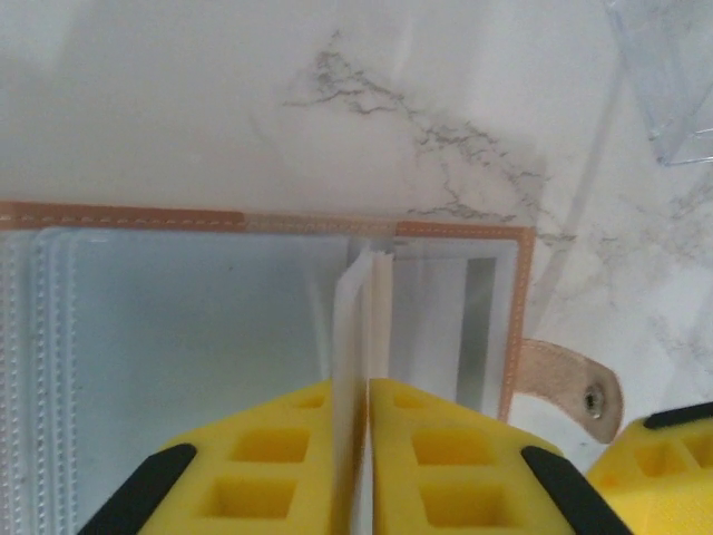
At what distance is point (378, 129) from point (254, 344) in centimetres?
6.4

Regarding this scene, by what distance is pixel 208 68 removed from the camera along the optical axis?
92 millimetres

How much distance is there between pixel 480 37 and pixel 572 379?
13.3cm

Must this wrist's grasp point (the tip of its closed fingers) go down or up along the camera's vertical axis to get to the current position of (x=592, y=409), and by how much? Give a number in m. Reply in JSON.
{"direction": "down", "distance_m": 0.029}

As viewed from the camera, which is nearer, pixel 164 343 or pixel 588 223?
pixel 164 343

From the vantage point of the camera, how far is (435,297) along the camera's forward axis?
0.444 feet

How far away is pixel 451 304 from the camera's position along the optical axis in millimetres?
140

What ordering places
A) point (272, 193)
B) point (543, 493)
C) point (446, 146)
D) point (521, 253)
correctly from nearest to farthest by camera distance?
1. point (543, 493)
2. point (272, 193)
3. point (446, 146)
4. point (521, 253)

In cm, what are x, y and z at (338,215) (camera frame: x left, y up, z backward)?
(0.4, 1.3, -11.5)

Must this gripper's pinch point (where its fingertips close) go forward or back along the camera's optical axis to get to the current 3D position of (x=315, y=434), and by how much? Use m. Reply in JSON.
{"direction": "back", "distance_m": 0.027}

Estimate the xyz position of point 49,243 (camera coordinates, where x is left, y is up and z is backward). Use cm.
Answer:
(5.7, 0.4, -8.0)

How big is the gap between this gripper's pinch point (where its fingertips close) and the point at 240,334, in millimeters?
32

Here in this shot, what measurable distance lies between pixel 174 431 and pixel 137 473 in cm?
4.3

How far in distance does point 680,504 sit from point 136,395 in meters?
0.133

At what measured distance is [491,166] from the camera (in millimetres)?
142

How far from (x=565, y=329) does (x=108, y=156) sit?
6.83 inches

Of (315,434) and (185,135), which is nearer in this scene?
(315,434)

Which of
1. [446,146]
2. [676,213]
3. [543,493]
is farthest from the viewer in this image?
[676,213]

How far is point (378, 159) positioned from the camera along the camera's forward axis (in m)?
0.119

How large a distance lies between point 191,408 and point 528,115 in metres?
0.137

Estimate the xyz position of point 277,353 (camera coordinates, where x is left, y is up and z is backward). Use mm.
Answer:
(19, -22, -109)

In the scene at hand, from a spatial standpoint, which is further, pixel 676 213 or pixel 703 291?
pixel 703 291

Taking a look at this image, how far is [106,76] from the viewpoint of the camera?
0.273ft

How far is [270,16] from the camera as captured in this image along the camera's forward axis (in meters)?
0.097

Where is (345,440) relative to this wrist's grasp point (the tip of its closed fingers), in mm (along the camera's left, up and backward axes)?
(2, 0, 22)

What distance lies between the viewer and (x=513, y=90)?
0.142 metres

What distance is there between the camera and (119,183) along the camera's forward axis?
0.087 meters
